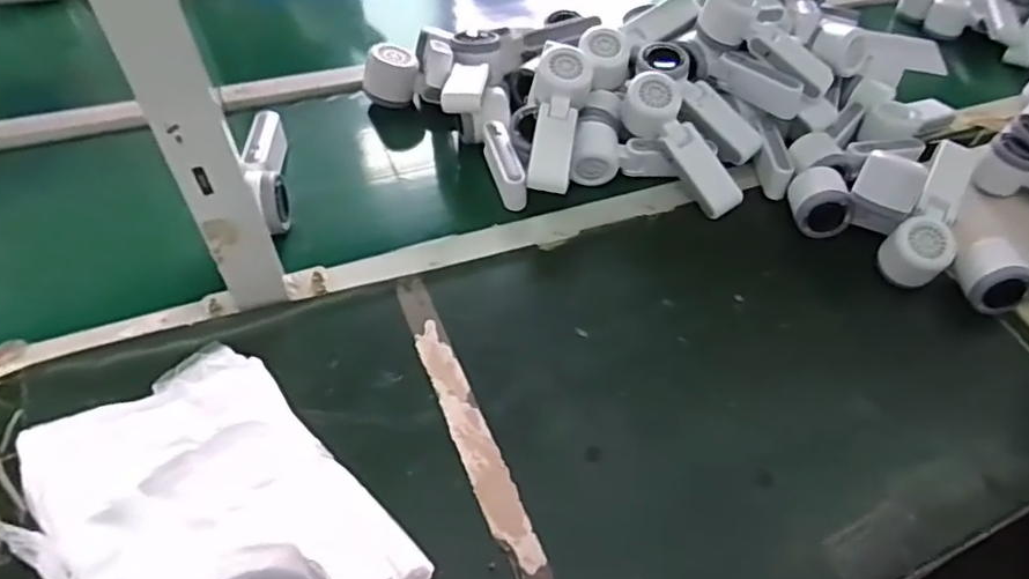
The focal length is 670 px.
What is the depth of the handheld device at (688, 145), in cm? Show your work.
Endpoints: (635, 76), (719, 218)
Actual size ≈ 17.6 cm
Size in the image = √((719 - 635)² + (218 - 76)²) = 165 px
Depth = focal length × actual size / size in the image = 670 × 17.6 / 165 = 71.5 cm
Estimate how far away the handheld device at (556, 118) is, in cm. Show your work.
Endpoints: (569, 45), (541, 191)
Actual size ≈ 15.3 cm
Size in the image = √((569 - 541)² + (191 - 45)²) = 149 px
Depth = focal length × actual size / size in the image = 670 × 15.3 / 149 = 68.8 cm
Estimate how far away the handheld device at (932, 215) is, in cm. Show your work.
Endpoints: (975, 149), (897, 286)
Actual size ≈ 15.6 cm
Size in the image = √((975 - 897)² + (286 - 149)²) = 158 px
Depth = focal length × actual size / size in the image = 670 × 15.6 / 158 = 66.2 cm
